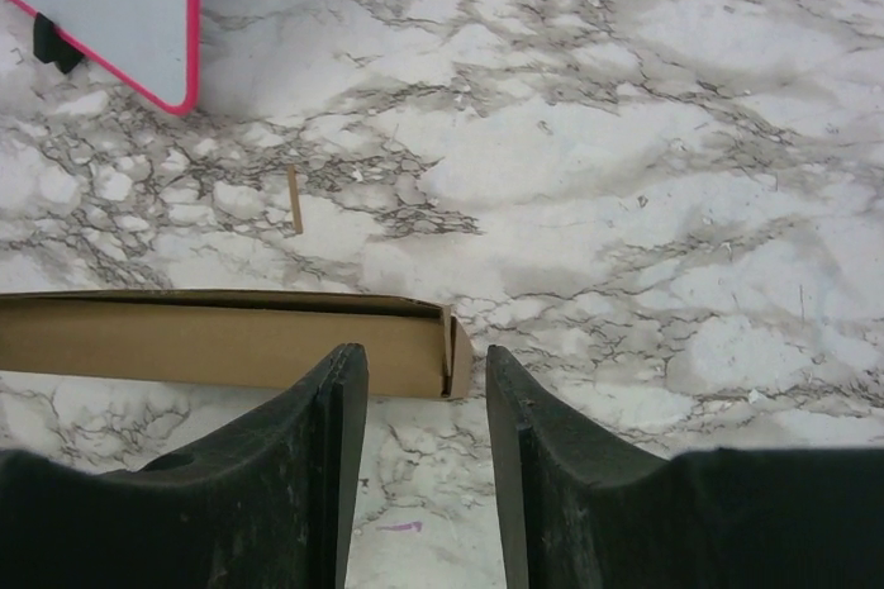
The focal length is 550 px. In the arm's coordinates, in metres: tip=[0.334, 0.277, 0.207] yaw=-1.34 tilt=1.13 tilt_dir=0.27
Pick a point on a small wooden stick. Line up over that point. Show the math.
Small wooden stick: at (293, 184)
Where the gripper would land: (446, 377)
Error right in the image ≈ -0.116 m
Error up in the image ≈ 0.142 m
Image right, in the arm's axes = (cos(yaw), sin(yaw)) = (cos(-1.34), sin(-1.34)) = (0.229, -0.973)
Image up, in the arm's axes = (-sin(yaw), cos(yaw)) = (0.973, 0.229)
Move = error right × image right + error up × image up = -0.116 × (0.229, -0.973) + 0.142 × (0.973, 0.229) = (0.112, 0.145) m
Goal = tip + move = (0.334, 0.277) + (0.112, 0.145) = (0.446, 0.422) m
Distance to move = √(0.112² + 0.145²) = 0.183 m
Lined up already (within 0.02 m)? 0.183 ≥ 0.02, so no
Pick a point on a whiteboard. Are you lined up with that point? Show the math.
Whiteboard: at (126, 19)
Where the gripper would land: (446, 377)
Error right in the image ≈ -0.202 m
Error up in the image ≈ 0.227 m
Image right, in the arm's axes = (cos(yaw), sin(yaw)) = (cos(-1.34), sin(-1.34)) = (0.229, -0.973)
Image up, in the arm's axes = (-sin(yaw), cos(yaw)) = (0.973, 0.229)
Move = error right × image right + error up × image up = -0.202 × (0.229, -0.973) + 0.227 × (0.973, 0.229) = (0.175, 0.249) m
Goal = tip + move = (0.334, 0.277) + (0.175, 0.249) = (0.509, 0.526) m
Distance to move = √(0.175² + 0.249²) = 0.304 m
Lined up (within 0.02 m)? 0.304 ≥ 0.02, so no
